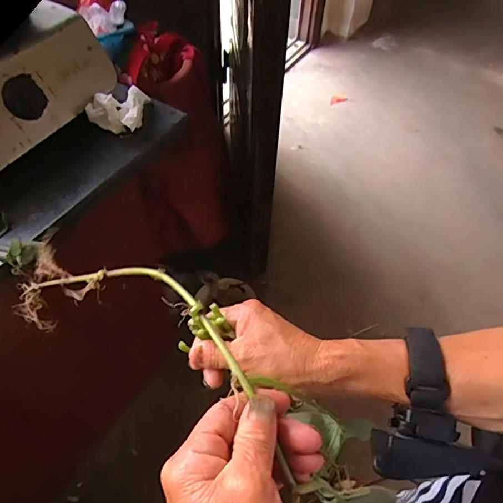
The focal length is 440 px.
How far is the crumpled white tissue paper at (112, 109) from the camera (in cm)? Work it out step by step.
Edge pixels: (85, 109), (143, 109)
Physical size ≈ 8.8 cm
Size in the image = 143 − 85 = 58 px
Depth = focal length × physical size ÷ size in the image = 440 × 8.8 ÷ 58 = 66.8 cm
